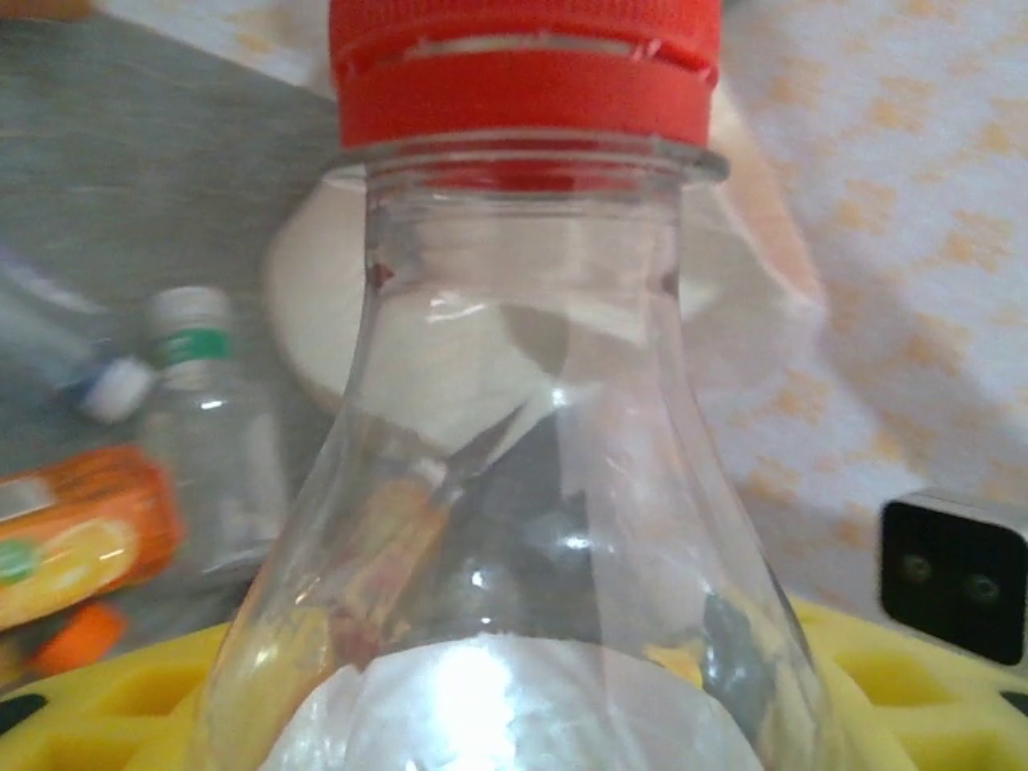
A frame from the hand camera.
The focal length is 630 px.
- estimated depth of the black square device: 18.5cm
